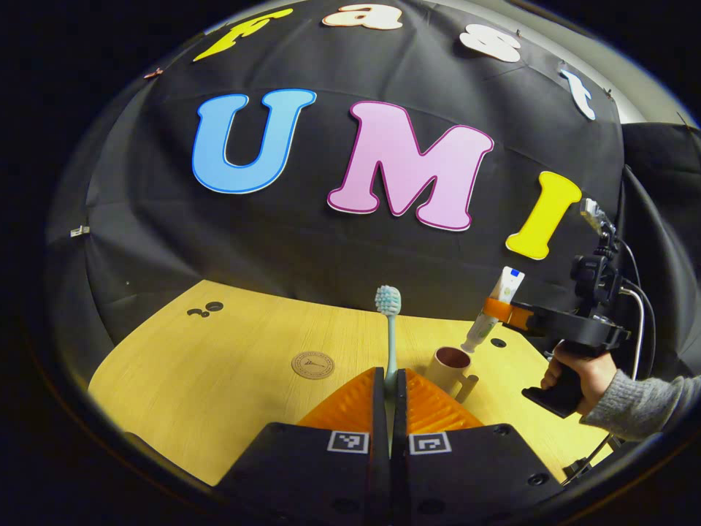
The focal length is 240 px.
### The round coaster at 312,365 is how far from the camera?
46 centimeters

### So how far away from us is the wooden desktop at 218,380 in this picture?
35 centimeters

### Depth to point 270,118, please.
43 centimeters

